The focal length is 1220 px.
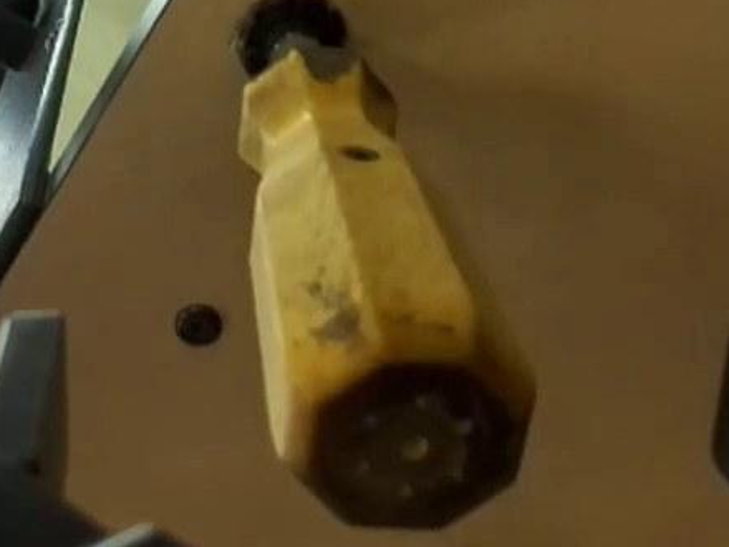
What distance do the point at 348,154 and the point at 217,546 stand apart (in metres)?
0.222

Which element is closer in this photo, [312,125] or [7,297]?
[312,125]

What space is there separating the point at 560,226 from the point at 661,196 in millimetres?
29

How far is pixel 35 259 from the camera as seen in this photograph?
0.338 metres

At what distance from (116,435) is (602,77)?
176mm

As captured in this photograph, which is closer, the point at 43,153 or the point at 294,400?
the point at 294,400

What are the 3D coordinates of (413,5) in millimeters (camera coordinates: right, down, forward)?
(12, -70, 322)

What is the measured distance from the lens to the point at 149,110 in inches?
12.72

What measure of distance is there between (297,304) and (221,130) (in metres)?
0.163

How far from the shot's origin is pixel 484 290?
0.177 meters

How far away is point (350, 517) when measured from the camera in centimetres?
17.2

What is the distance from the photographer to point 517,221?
35.9 centimetres

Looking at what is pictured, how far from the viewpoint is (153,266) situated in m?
0.346

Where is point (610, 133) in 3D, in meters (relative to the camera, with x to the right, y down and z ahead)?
(0.066, -0.039, 0.350)

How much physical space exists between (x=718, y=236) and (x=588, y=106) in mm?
59

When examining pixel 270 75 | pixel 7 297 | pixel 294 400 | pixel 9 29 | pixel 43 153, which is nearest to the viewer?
pixel 294 400

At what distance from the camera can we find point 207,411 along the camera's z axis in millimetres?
373

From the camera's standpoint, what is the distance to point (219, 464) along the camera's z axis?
1.257 ft

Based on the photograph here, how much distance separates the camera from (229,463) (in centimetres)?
38.3

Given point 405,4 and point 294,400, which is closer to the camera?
point 294,400

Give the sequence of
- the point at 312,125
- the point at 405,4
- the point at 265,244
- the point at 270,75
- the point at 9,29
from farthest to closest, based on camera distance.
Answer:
the point at 9,29
the point at 405,4
the point at 270,75
the point at 312,125
the point at 265,244

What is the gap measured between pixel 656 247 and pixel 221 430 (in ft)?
0.457

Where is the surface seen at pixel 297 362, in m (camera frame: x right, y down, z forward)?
(-0.009, 0.012, 0.166)
